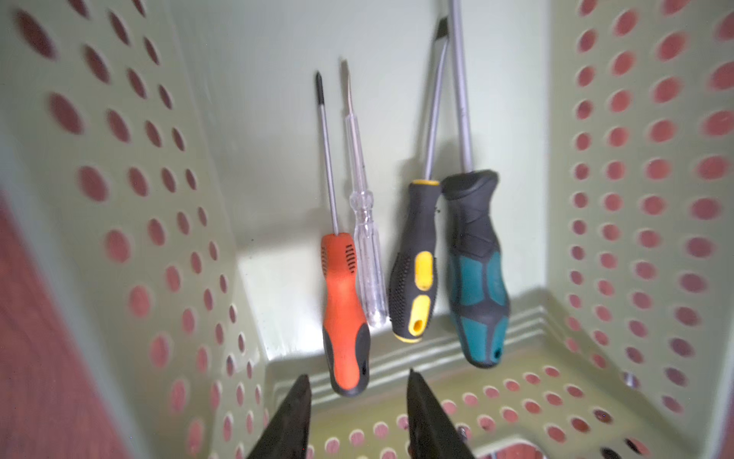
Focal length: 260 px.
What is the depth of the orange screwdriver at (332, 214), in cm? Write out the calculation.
Real size ≈ 15.8 cm
Edges: (317, 72), (353, 395)
Apparent size = sqrt((353 - 317)^2 + (395 - 72)^2) = 325 px
Depth = focal length * real size / apparent size = 260 * 15.8 / 325 = 12.6 cm
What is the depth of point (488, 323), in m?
0.137
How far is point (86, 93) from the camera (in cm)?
6.7
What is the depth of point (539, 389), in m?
0.160
